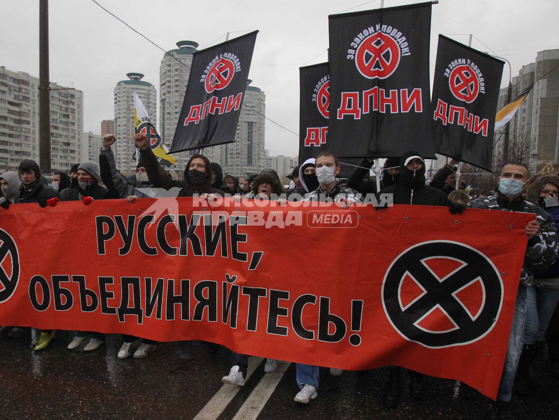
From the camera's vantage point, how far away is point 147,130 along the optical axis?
789cm

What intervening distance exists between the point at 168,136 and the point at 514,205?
140 ft

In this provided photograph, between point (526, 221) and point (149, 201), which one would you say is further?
point (149, 201)

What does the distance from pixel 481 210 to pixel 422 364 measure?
1.19 m

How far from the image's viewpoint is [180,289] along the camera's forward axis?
3271 mm

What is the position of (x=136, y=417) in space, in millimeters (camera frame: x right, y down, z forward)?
(-988, 1428, 2552)

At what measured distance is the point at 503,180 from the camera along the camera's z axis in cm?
293

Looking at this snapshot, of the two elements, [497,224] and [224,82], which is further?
[224,82]

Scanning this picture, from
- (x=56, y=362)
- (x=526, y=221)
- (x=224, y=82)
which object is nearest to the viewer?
(x=526, y=221)

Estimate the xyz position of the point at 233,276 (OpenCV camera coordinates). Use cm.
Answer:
(-39, 56, 315)

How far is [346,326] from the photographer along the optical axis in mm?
2899

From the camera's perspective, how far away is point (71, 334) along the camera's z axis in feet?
13.1

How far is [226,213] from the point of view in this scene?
10.8 ft

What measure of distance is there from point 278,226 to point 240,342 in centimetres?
98

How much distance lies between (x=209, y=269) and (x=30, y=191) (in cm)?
232

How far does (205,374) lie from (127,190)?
2.06 meters

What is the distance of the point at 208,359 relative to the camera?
3.51 m

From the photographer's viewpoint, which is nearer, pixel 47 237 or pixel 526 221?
pixel 526 221

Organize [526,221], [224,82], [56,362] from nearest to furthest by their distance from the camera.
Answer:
1. [526,221]
2. [56,362]
3. [224,82]

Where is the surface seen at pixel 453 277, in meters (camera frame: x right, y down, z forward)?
(1.26, 0.49, 2.81)

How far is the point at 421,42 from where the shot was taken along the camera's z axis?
3.69m

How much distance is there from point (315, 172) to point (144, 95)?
62264 millimetres

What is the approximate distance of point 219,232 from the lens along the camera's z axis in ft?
10.7
